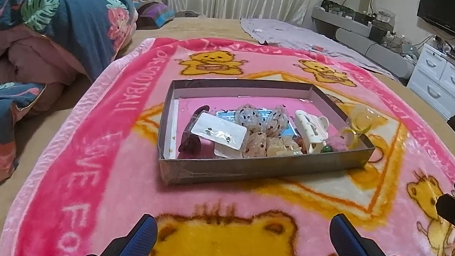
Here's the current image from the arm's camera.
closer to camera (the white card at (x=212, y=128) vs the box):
box
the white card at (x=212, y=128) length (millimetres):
65
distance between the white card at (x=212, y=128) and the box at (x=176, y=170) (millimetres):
74
